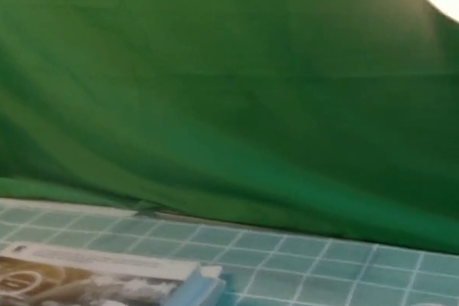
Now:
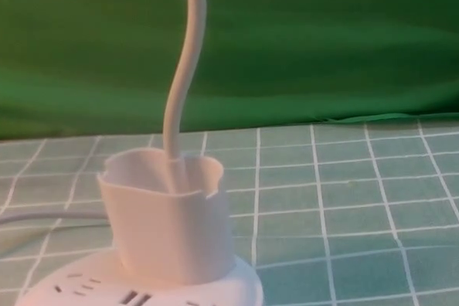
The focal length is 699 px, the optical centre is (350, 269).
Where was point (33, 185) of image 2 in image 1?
[318, 285]
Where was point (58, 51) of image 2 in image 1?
[360, 168]
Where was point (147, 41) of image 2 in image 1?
[437, 171]
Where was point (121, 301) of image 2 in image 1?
out of view
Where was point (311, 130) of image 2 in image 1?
out of view
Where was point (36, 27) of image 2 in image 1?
[347, 147]
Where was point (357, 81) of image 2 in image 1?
out of view
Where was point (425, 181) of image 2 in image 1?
out of view
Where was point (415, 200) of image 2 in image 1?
out of view
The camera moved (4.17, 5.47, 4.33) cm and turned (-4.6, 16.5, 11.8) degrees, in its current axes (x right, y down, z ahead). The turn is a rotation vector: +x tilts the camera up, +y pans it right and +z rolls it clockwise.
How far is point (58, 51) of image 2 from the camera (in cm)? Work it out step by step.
Match in image 1: (360, 168)
Lens distortion: small
With the camera's turn undone = (360, 168) rotated by (4.6, -16.5, -11.8) degrees = (125, 126)
Disparity in y = 126 - 51 = 75 px
Pixels from centre = 126 - 269 = -143 px
Depth = (focal length * move down - pixels from centre * move ahead) / disparity = (699 * 5.47 - (-143) * 4.33) / 75 = (3823.53 - (-619.19)) / 75 = 4442.72 / 75 = 59.2 cm
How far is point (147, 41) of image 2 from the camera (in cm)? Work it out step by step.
Match in image 1: (437, 171)
Lens distortion: small
With the camera's turn undone = (437, 171) rotated by (4.6, -16.5, -11.8) degrees = (207, 117)
Disparity in y = 117 - 41 = 76 px
Pixels from centre = 117 - 269 = -152 px
Depth = (focal length * move down - pixels from centre * move ahead) / disparity = (699 * 5.47 - (-152) * 4.33) / 76 = (3823.53 - (-658.16)) / 76 = 4481.69 / 76 = 59.0 cm
